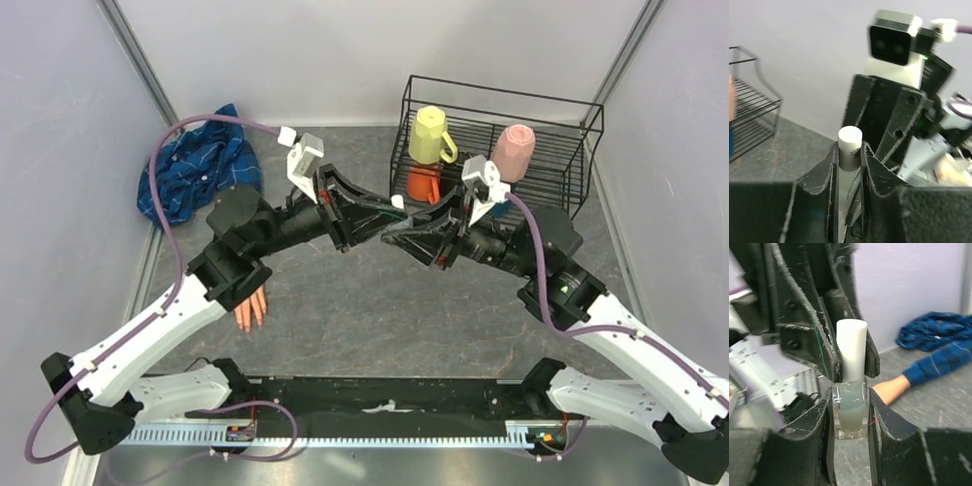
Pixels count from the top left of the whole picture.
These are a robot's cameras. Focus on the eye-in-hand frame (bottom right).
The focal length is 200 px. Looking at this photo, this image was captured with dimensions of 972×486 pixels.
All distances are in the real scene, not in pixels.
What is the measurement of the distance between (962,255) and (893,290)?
29.6 cm

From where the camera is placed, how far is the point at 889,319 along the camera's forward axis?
2.722 ft

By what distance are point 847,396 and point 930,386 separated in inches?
22.85

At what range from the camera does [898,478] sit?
63mm

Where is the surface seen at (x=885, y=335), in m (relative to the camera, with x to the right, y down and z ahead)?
(0.153, -0.128, 0.869)

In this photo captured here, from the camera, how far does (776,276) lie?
134mm

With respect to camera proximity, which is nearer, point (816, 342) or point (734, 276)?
point (816, 342)

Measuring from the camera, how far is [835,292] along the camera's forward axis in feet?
0.45

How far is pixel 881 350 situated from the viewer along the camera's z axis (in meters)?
0.85

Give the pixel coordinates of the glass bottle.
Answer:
(851, 415)

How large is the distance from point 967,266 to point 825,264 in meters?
0.84

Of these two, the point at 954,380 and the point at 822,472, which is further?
the point at 954,380

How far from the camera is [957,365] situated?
0.64 metres

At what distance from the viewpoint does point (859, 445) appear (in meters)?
0.54

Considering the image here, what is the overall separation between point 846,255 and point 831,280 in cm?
2.3

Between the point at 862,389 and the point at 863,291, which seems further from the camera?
the point at 863,291

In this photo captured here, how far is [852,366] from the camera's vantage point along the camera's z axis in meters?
0.10

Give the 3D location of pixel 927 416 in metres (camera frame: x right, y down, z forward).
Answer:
(0.218, 0.146, 0.551)
